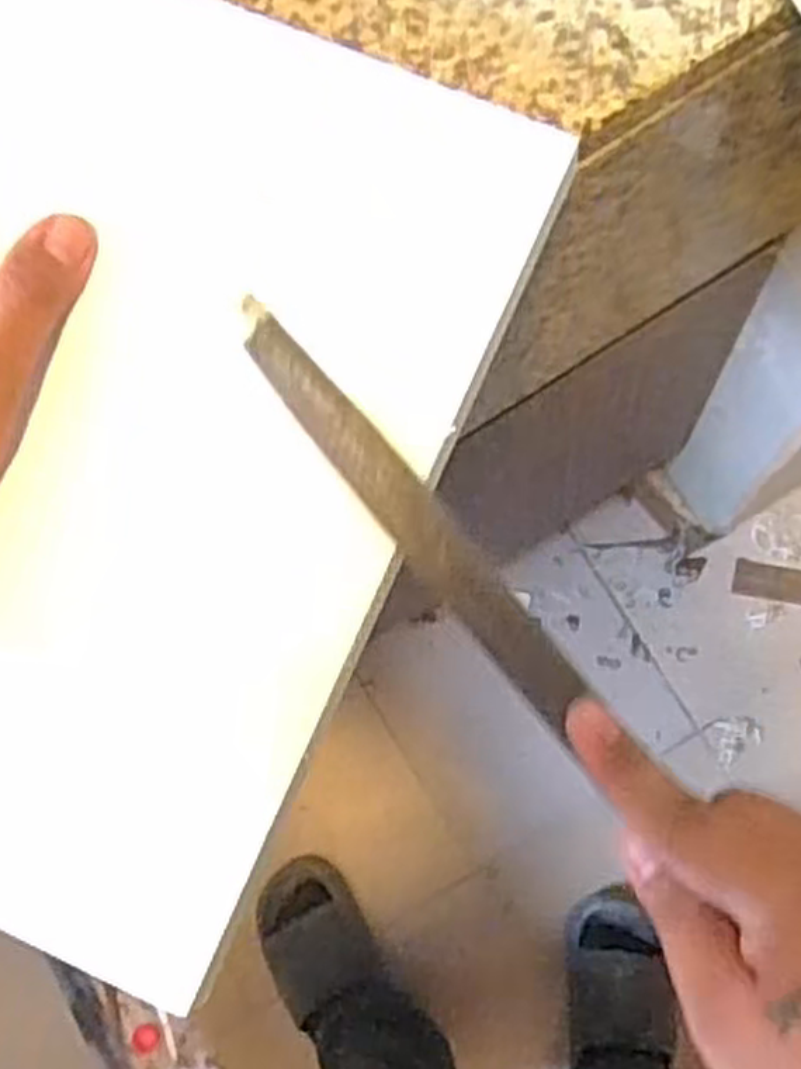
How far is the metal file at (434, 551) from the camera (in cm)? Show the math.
Opposite edges: (241, 311), (569, 713)
Physical span ≈ 16.3 cm
Span in pixels = √((569 − 241)² + (713 − 311)²) = 519 px
Focal length ≈ 1070 px
Distance from the camera = focal length × physical span / span in pixels = 1070 × 16.3 / 519 = 33.6 cm
